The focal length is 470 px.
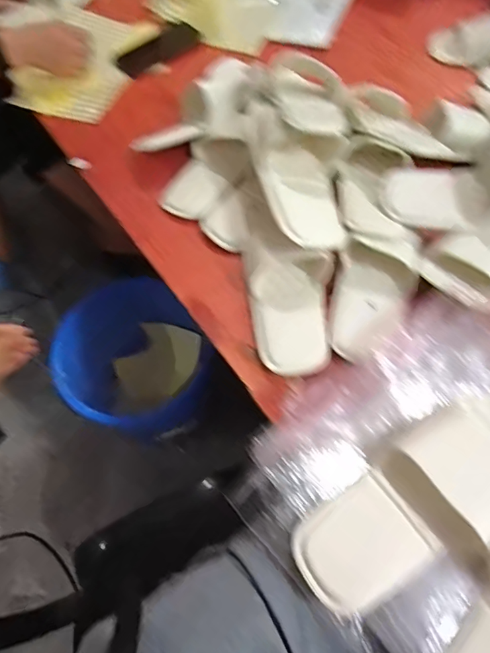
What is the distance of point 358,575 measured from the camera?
0.418 metres

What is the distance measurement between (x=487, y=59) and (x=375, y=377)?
63.5 cm

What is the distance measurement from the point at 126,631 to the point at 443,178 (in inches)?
23.54

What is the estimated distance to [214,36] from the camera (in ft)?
2.949

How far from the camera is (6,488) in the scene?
40.97 inches

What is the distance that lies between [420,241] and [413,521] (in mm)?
318

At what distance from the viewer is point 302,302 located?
0.559m

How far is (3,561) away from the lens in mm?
923

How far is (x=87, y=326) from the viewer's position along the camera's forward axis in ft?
3.083

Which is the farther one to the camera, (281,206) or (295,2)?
(295,2)

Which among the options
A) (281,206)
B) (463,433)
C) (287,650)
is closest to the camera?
(287,650)

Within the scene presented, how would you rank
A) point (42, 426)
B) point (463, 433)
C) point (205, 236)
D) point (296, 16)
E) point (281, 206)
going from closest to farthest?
point (463, 433) < point (281, 206) < point (205, 236) < point (296, 16) < point (42, 426)

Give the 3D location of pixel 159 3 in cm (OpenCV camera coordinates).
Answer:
(-16.6, -62.8, 90.5)

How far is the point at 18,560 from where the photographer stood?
92.8 centimetres

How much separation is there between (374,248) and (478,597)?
1.219ft

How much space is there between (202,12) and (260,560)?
0.953 m

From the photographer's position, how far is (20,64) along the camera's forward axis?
78.7cm

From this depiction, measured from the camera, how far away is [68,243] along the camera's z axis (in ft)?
4.589

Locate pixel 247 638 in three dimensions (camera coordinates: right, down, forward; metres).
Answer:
(0.002, 0.270, 0.403)

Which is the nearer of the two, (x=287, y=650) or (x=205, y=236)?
(x=287, y=650)

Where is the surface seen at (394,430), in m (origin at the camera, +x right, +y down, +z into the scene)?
(0.155, 0.108, 0.482)

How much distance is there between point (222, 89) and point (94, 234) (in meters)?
0.835

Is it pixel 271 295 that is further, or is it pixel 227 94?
pixel 227 94
